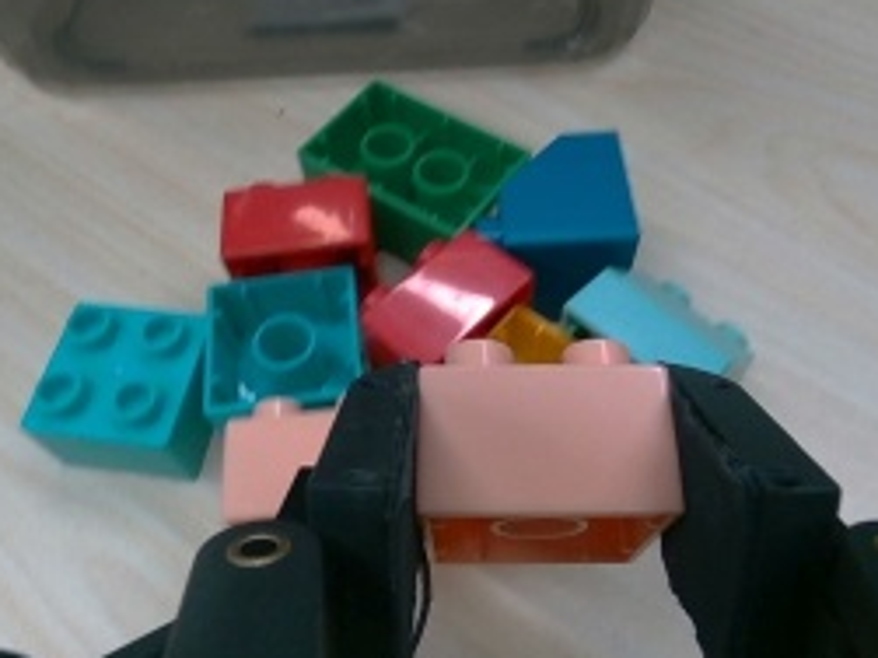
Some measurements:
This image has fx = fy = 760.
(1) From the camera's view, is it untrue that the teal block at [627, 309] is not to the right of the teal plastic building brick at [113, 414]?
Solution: yes
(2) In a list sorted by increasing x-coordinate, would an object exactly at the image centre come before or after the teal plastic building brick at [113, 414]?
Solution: after
